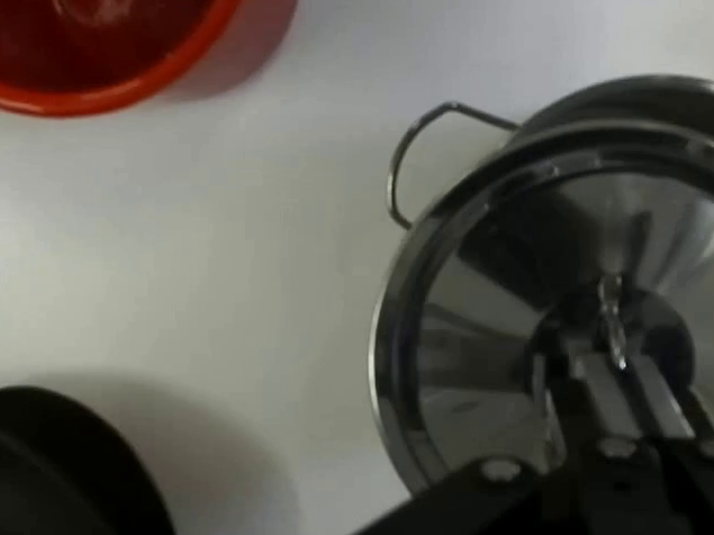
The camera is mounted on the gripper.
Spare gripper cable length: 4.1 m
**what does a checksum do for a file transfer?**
It lets you check that the data arrived without being corrupted.

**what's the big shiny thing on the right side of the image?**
It's a metal pot with a lid on it.

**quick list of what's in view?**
lidded metal pot, red container, black round object, gripper, white surface

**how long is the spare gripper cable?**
The spare gripper cable is 4.1 m long.

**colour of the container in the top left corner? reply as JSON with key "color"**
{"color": "red"}

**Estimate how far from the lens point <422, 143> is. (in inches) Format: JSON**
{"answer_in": 10.3}

